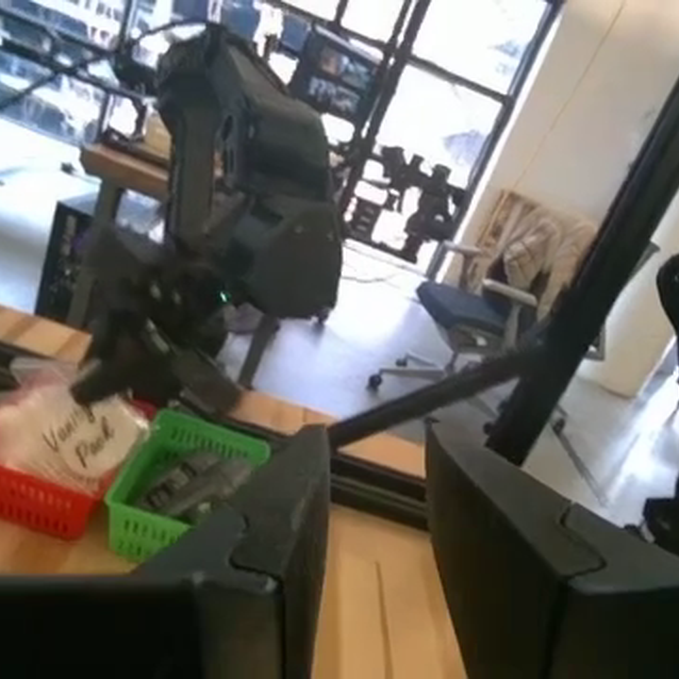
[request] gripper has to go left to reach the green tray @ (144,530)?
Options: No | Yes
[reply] Yes
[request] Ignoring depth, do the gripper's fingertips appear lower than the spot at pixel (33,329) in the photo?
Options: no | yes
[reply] yes
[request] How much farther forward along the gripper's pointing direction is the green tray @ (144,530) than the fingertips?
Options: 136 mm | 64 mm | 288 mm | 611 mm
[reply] 288 mm
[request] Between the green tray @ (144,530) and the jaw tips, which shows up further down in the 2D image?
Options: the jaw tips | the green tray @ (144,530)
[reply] the green tray @ (144,530)
